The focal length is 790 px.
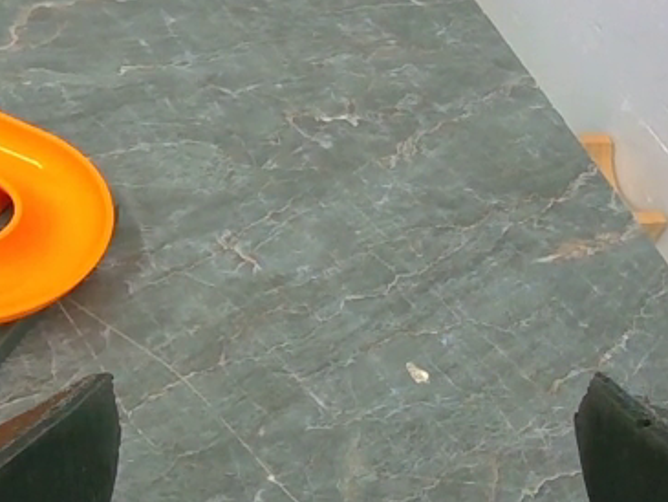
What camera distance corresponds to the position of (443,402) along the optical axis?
0.283 meters

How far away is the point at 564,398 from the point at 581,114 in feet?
0.817

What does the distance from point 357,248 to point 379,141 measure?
7.5 centimetres

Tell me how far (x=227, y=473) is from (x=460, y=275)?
0.134 metres

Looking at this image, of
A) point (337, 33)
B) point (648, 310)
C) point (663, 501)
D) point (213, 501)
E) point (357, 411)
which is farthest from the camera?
point (337, 33)

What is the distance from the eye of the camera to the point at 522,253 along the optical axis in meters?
0.349

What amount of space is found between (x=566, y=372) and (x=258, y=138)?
16.9cm

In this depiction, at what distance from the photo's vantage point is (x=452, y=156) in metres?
0.386

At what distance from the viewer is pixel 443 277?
32.7 centimetres

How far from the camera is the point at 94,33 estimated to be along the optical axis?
1.283ft

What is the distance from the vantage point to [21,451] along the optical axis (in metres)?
0.103

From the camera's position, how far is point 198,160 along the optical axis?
344 mm

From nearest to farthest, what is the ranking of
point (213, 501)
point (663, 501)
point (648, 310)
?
point (663, 501) → point (213, 501) → point (648, 310)

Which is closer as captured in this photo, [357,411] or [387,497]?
[387,497]

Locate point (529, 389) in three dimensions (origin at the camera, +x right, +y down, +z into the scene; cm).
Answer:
(7.4, 5.2, 29.5)

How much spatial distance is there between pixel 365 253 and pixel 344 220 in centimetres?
1.9

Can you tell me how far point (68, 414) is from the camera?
121 millimetres

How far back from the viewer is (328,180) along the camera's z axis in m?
0.354

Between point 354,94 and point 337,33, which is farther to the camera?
point 337,33

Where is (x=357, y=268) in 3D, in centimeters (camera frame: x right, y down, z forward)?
(1.0, 0.7, 32.0)

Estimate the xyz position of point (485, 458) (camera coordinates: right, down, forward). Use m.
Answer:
(0.053, 0.072, 0.270)

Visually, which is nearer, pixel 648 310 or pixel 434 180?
pixel 648 310

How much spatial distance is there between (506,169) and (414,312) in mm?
115
